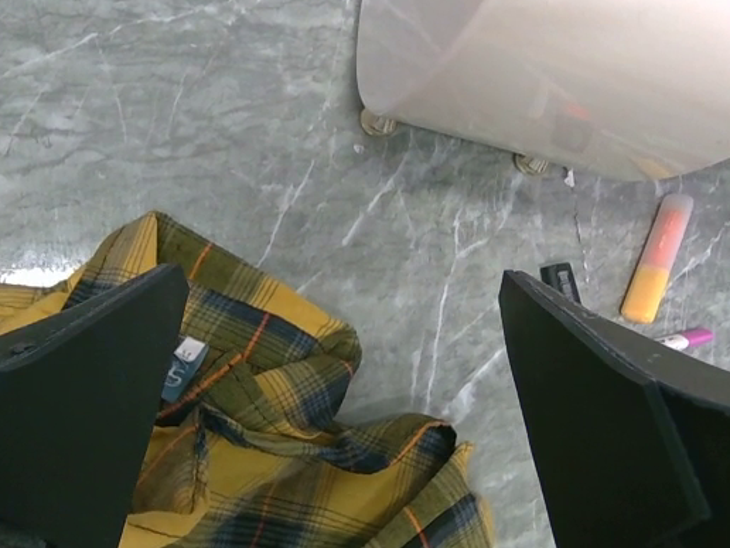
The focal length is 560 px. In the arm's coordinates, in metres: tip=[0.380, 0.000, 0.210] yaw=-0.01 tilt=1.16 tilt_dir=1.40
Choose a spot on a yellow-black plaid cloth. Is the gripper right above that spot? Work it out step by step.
Yellow-black plaid cloth: pixel (249, 466)
Spot straight below the gripper: (246, 318)
Gap right in the picture ≈ 0.003 m
Gap up in the picture ≈ -0.071 m
Picture right, in the arm's axes = (cos(yaw), sin(yaw)) = (cos(-0.01), sin(-0.01)) = (1.000, -0.010)
Picture up, in the arm's axes = (-sin(yaw), cos(yaw)) = (0.010, 1.000)
Move = gap right * picture right + gap up * picture up = 0.003 * (1.000, -0.010) + (-0.071) * (0.010, 1.000) = (0.002, -0.071) m
New position = tip + move = (0.380, 0.000) + (0.002, -0.071) = (0.382, -0.071) m
Length of the move = sqrt(0.002^2 + (-0.071)^2) = 0.071 m
Lined up (within 0.02 m)? 0.071 >= 0.02, so no
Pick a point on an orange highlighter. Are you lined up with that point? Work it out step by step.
Orange highlighter: pixel (662, 247)
Spot straight below the gripper: (246, 318)
Gap right in the picture ≈ 0.323 m
Gap up in the picture ≈ 0.068 m
Picture right, in the arm's axes = (cos(yaw), sin(yaw)) = (cos(-0.01), sin(-0.01)) = (1.000, -0.010)
Picture up, in the arm's axes = (-sin(yaw), cos(yaw)) = (0.010, 1.000)
Move = gap right * picture right + gap up * picture up = 0.323 * (1.000, -0.010) + 0.068 * (0.010, 1.000) = (0.324, 0.065) m
New position = tip + move = (0.380, 0.000) + (0.324, 0.065) = (0.704, 0.065) m
Length of the move = sqrt(0.324^2 + 0.065^2) = 0.330 m
Lined up (within 0.02 m)? 0.330 >= 0.02, so no
